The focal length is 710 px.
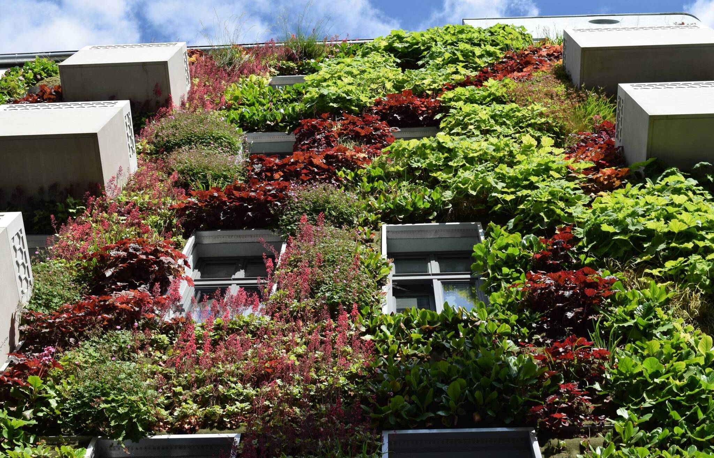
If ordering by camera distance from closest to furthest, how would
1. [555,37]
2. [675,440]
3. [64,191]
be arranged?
[675,440]
[64,191]
[555,37]

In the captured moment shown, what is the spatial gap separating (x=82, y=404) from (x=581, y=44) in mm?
8399

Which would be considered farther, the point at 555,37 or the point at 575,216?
the point at 555,37

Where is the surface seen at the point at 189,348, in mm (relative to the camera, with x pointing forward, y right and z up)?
(5266, -1244, -889)

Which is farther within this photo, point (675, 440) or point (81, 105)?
point (81, 105)

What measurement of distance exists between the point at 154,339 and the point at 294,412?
5.08ft

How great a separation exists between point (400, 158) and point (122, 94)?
4.85m

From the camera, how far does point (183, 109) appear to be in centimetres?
1062

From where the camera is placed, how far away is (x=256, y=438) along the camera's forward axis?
455 centimetres

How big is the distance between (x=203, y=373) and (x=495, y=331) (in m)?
2.16

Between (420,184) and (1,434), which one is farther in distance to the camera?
(420,184)

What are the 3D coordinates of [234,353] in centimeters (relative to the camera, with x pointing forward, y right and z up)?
(530, -91, -93)

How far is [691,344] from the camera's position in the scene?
5.09 metres

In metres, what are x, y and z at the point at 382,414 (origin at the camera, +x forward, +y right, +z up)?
(4.67, 0.17, -1.22)

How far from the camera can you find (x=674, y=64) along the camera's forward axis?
33.3 feet

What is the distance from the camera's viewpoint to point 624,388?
15.5 feet

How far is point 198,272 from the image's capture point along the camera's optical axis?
6914 millimetres

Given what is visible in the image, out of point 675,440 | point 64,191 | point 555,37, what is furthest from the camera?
point 555,37

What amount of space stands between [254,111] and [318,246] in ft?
14.6

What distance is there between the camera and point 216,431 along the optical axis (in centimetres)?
479

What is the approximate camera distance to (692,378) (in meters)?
4.61

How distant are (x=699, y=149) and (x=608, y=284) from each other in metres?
2.72

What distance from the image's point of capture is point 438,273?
21.5ft
